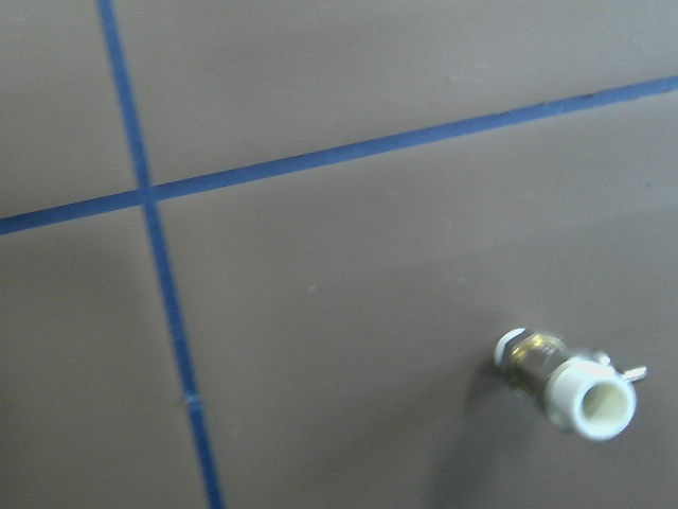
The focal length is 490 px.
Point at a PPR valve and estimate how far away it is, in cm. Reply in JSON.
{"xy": [585, 392], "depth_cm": 24.3}
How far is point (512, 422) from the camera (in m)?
0.336
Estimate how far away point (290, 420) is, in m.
0.325
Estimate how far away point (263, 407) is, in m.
0.323
